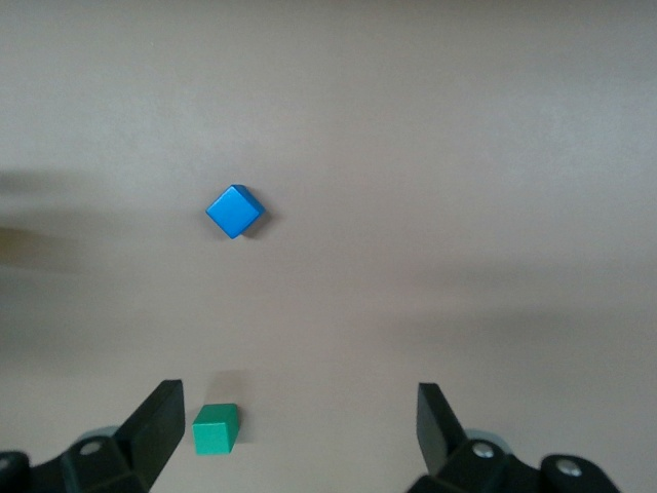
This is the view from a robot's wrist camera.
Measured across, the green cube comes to 6.4 cm.
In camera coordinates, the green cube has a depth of 55.2 cm.
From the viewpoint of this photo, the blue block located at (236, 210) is 49.1 cm away.
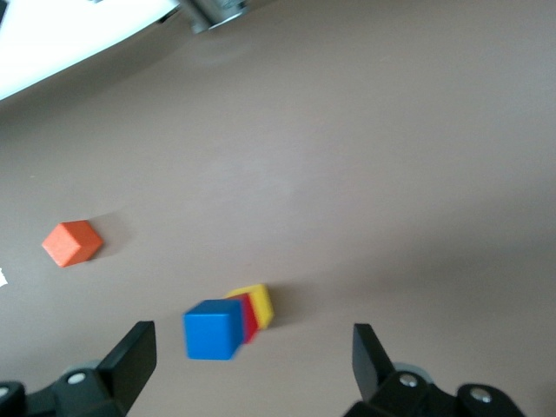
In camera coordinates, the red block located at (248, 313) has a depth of 40.1 cm.
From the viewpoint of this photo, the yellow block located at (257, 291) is 45.3 cm away.
